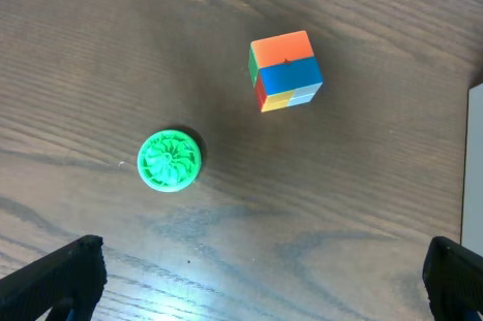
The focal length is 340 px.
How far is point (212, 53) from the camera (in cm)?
32.6
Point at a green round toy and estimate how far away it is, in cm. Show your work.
Position in the image: (169, 162)
Edge pixels: (146, 183), (192, 138)
Size in pixels = √((192 - 146)² + (183 - 138)²) = 64 px
True size ≈ 5.2 cm
Distance = focal length × true size / size in pixels = 340 × 5.2 / 64 = 27.6 cm
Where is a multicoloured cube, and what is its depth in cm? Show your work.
Position in the image: (285, 76)
Edge pixels: (277, 37), (292, 104)
Size in pixels = √((292 - 277)² + (104 - 37)²) = 69 px
True size ≈ 6.0 cm
Distance = focal length × true size / size in pixels = 340 × 6.0 / 69 = 29.6 cm
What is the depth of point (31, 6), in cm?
31.8
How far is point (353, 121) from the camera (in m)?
0.324
